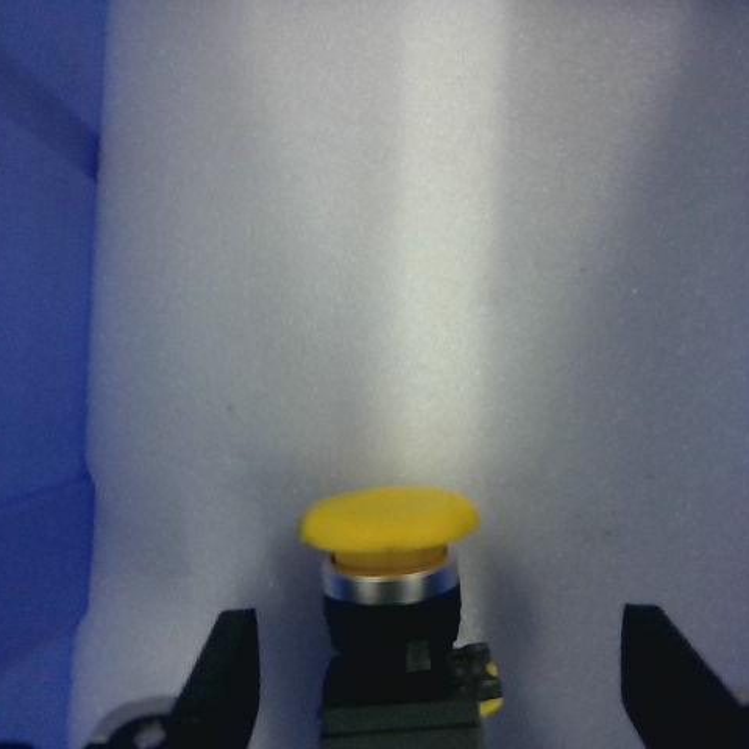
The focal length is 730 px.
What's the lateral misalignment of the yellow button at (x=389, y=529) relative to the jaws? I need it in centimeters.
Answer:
left by 1.1 cm
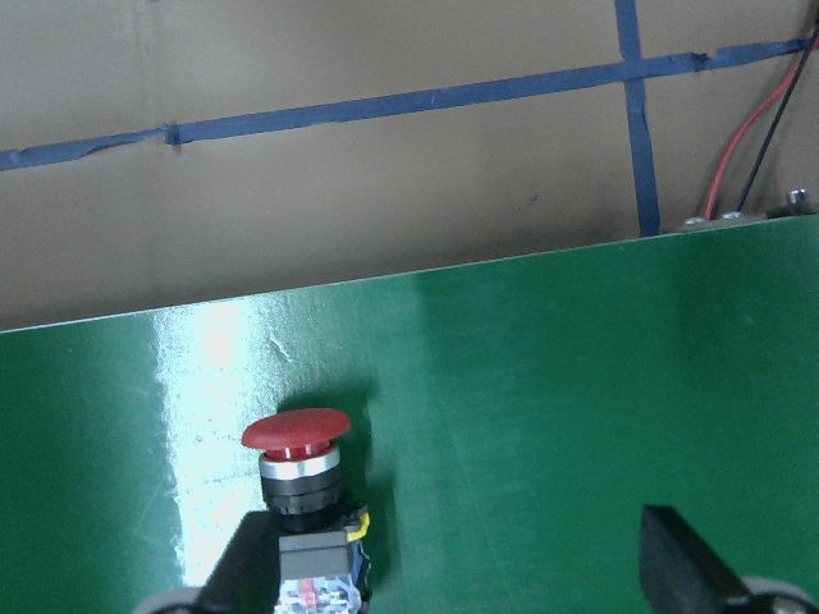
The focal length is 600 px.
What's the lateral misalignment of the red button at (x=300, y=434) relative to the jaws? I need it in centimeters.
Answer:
left by 5.4 cm
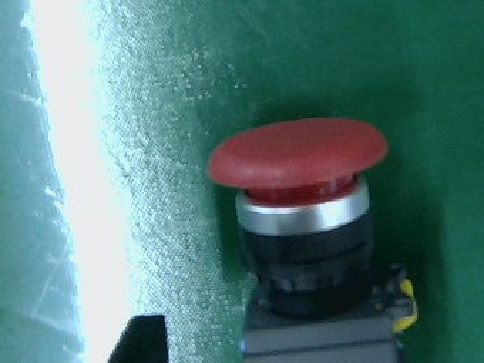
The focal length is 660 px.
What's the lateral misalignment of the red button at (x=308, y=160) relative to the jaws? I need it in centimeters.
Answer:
left by 1.3 cm
